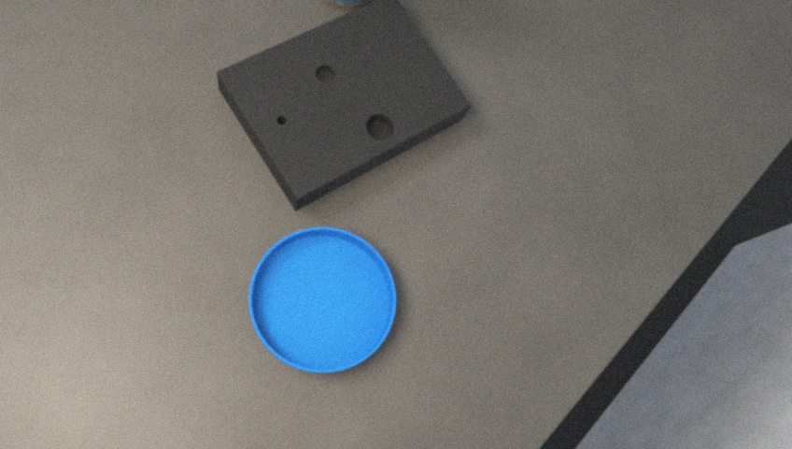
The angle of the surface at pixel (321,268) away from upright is 90°.
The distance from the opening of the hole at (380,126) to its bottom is 0.9 centimeters.
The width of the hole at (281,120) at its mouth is 0.6 centimeters.
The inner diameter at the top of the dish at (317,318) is 8.1 centimeters.
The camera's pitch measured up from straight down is 21°.
